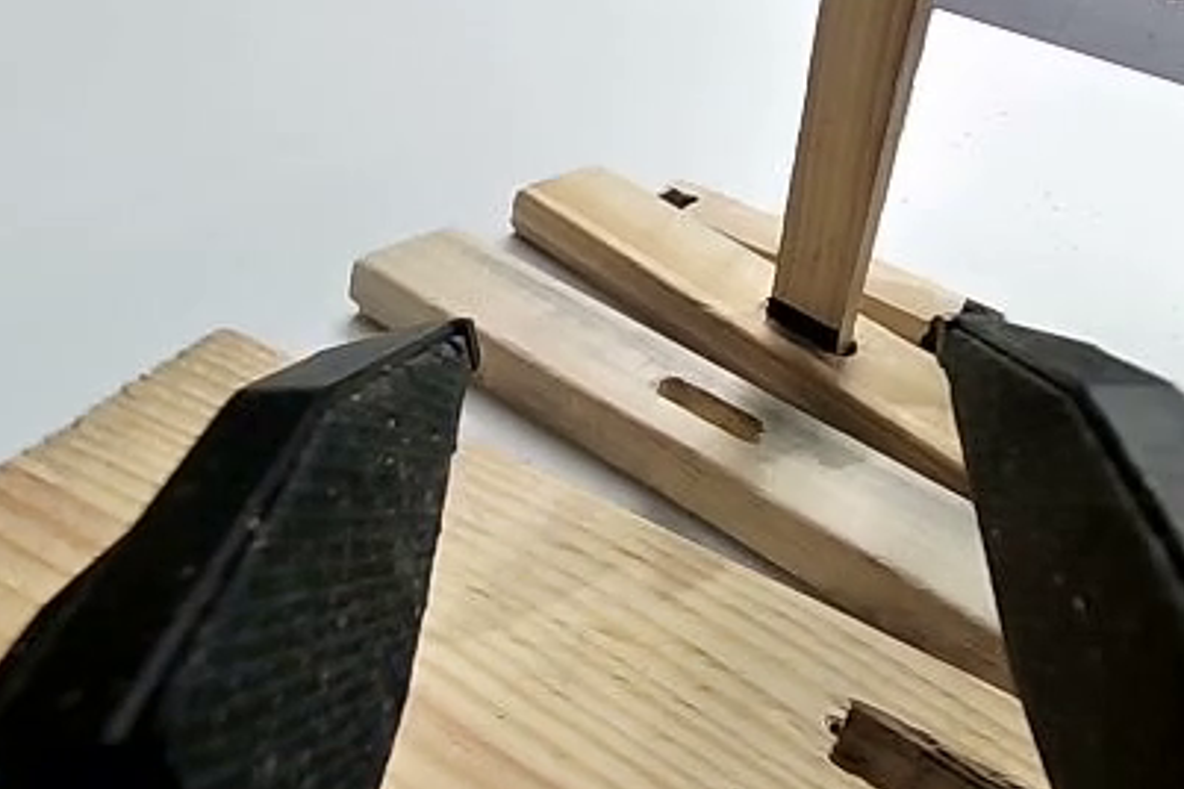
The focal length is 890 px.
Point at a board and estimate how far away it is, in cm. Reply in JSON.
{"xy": [867, 534], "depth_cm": 20.0}
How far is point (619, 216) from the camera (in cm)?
28.2
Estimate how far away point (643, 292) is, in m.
0.26
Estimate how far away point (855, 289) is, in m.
0.24
